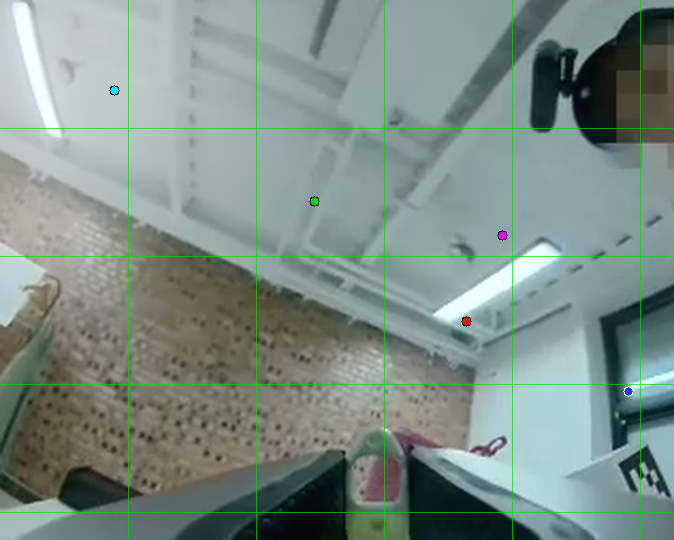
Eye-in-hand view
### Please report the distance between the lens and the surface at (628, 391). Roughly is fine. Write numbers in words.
one hundred eighty centimetres

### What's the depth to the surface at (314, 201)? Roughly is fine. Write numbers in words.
two hundred sixty-three centimetres

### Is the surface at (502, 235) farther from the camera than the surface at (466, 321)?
no

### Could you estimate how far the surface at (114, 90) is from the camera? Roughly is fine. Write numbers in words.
two hundred twenty-seven centimetres

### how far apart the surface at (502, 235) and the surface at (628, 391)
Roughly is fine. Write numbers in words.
one hundred sixty centimetres

